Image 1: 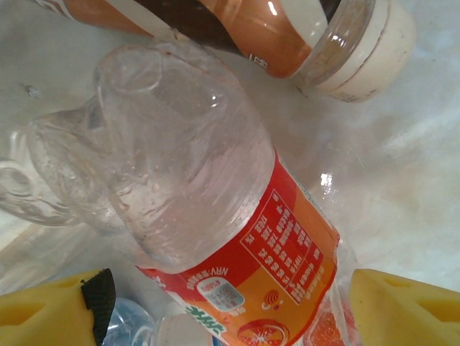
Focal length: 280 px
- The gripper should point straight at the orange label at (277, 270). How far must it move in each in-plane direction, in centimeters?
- Right 1.1 centimeters / up 1.9 centimeters.
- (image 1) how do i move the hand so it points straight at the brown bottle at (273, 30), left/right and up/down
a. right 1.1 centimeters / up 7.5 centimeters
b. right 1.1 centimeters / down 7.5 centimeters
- a. right 1.1 centimeters / up 7.5 centimeters
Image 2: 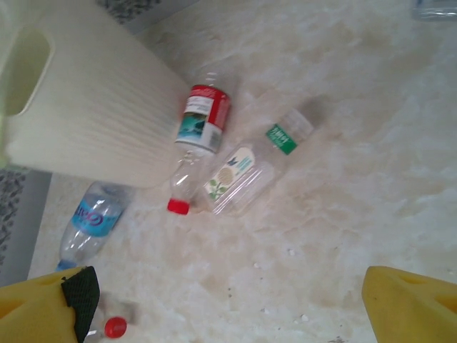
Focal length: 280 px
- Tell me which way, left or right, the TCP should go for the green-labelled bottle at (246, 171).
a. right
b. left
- a. right
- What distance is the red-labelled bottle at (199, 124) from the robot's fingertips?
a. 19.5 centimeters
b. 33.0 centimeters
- b. 33.0 centimeters
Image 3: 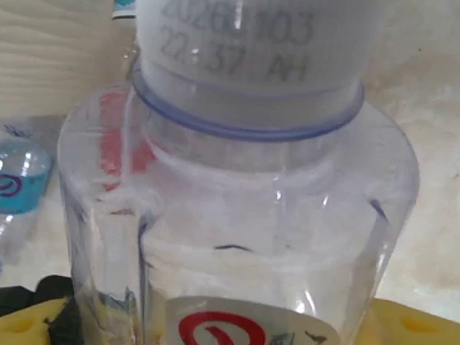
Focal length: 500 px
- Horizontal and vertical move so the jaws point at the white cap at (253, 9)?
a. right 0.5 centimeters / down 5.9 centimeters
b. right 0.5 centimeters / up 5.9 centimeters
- b. right 0.5 centimeters / up 5.9 centimeters
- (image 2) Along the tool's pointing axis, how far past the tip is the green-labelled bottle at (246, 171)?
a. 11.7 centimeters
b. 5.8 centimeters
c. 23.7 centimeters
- c. 23.7 centimeters
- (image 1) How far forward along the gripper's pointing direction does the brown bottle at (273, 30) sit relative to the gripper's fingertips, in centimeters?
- 1.3 centimeters.
